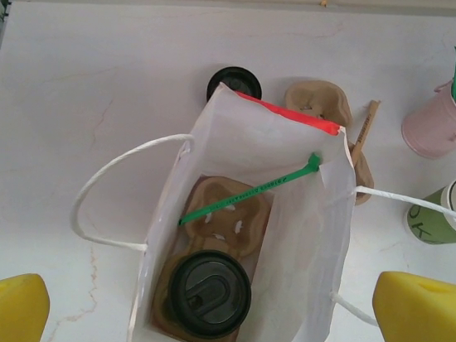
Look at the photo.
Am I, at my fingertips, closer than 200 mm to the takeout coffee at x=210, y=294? No.
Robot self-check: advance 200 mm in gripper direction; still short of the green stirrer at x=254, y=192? Yes.
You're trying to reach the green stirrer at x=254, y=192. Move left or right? Right.
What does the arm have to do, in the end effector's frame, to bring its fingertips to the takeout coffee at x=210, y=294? 3 mm right / 185 mm down / 172 mm forward.
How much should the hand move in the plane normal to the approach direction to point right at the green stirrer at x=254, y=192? 55 mm right / 119 mm down.
